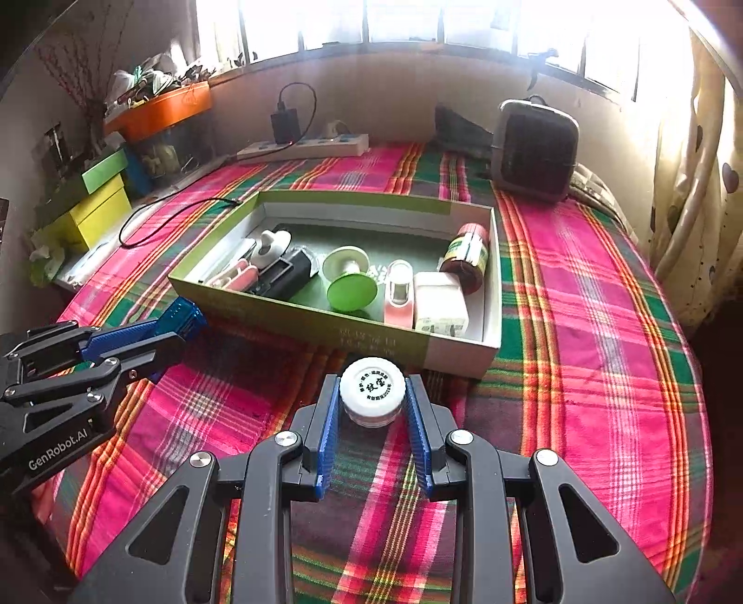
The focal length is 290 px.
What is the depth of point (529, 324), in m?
0.18
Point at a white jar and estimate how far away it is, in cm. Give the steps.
Pixel: (372, 388)
Endpoints: (372, 357), (372, 428)
Span in pixels = 428 - 357 = 71 px
Physical span: about 2.9 cm
Distance from the camera = focal length * physical span / span in pixels = 290 * 2.9 / 71 = 11.8 cm
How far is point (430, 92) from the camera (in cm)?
40.4
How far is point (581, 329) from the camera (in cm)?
17.8
